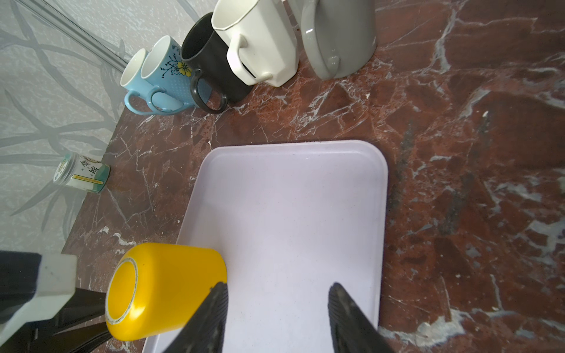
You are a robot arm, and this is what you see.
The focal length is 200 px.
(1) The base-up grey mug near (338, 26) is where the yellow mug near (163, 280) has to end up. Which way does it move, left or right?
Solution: right
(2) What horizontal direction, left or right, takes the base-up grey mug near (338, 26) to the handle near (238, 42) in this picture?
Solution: left
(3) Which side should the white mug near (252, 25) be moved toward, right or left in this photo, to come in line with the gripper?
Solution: right
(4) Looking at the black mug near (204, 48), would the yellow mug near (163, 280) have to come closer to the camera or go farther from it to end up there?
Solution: farther
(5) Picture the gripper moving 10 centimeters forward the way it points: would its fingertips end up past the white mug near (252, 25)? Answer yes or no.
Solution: no
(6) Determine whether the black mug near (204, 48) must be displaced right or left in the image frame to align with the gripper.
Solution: right
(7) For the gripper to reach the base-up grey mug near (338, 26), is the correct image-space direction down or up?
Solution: up
